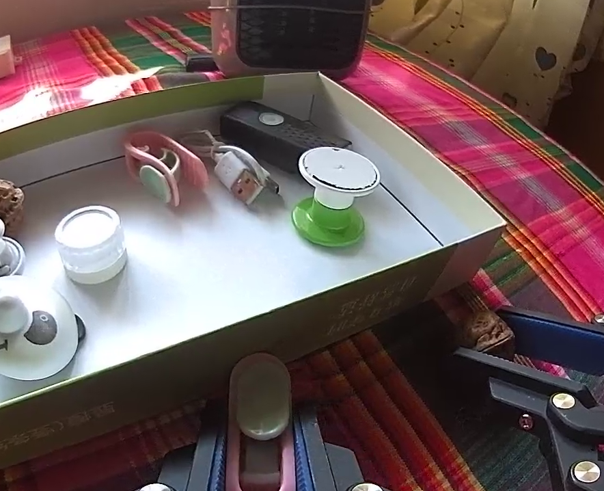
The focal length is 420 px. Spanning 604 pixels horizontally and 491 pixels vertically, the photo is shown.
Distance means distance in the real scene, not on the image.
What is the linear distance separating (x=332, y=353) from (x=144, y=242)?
0.289 feet

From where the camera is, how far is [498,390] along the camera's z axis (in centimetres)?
11.5

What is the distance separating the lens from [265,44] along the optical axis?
27.3 centimetres

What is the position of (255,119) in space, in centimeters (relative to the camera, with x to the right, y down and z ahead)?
(-2.2, -6.5, 21.0)

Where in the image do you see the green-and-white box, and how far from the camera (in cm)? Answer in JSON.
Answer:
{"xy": [134, 409], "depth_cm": 10.5}

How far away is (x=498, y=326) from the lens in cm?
14.1

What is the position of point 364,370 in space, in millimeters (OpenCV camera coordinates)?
(23, 43, 143)

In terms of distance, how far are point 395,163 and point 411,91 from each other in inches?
7.07

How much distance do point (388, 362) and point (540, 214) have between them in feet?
0.573

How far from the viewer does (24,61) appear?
0.324 meters

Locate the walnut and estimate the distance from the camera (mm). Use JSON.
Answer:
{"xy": [484, 330], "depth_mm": 137}

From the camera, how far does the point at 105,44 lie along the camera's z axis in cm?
35.8

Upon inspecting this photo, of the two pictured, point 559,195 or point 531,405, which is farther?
point 559,195

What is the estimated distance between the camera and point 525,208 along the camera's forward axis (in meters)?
0.247

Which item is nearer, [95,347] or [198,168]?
[95,347]

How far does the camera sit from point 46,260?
0.150 m

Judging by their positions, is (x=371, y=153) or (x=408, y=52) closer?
(x=371, y=153)

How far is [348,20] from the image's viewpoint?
0.913ft

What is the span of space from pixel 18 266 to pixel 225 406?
9.8cm
